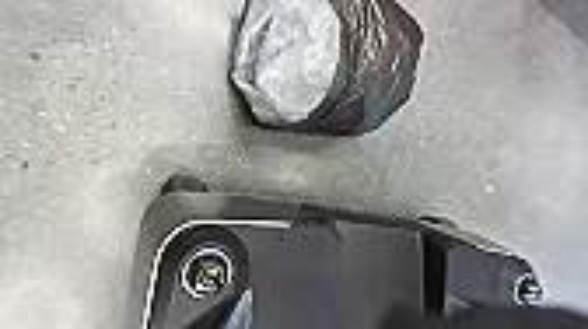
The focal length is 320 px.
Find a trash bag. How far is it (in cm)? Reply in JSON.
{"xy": [327, 57], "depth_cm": 44.4}
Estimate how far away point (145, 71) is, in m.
0.581
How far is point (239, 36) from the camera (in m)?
0.584
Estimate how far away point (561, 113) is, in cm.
107.5
